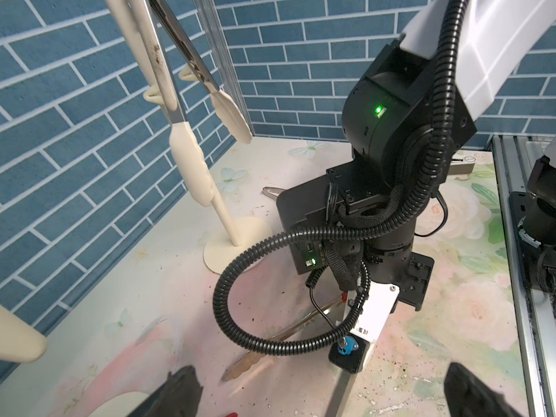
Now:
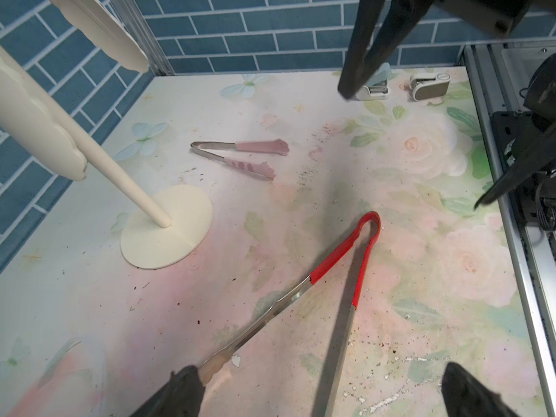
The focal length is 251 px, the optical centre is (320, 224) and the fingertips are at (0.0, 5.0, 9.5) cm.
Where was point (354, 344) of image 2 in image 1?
[371, 358]
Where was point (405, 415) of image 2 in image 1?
out of view
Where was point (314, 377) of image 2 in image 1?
[335, 377]
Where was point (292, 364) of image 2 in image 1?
[320, 364]
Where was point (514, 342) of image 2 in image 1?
[510, 382]
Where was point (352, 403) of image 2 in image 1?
[365, 403]
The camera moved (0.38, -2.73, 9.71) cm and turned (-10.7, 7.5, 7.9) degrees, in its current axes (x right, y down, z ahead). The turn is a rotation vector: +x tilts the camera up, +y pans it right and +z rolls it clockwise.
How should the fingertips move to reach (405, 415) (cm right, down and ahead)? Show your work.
In image 1: out of view, so can't triangulate
Depth ≈ 23.7 cm
Right of the camera ≈ 8.0 cm
Down from the camera ≈ 16.9 cm
Offset = (right, down, depth) - fingertips = (8.0, 16.9, 23.7) - (0.0, 5.0, 9.5) = (8.0, 11.9, 14.2) cm
Is that point where the fingertips would close? no
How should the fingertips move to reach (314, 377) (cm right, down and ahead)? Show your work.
In image 1: (335, 377)
Lens distortion: small
Corrected for the turn = (335, 377) rotated by (10.7, -7.5, -7.9) degrees = (318, 317)
Parallax in y = 317 - 377 = -60 px
Pixels from centre = 317 - 224 = 93 px
Depth = (focal length * move down - pixels from centre * move ahead) / parallax = (251 * (-2.73) - 93 * 9.71) / (-60) = (-685.23 - 903.03) / (-60) = -1588.26 / (-60) = 26.5 cm
Right of the camera ≈ -0.7 cm
Down from the camera ≈ 15.0 cm
Offset = (right, down, depth) - fingertips = (-0.7, 15.0, 26.5) - (0.0, 5.0, 9.5) = (-0.7, 10.0, 17.0) cm
Is that point where the fingertips would close? no
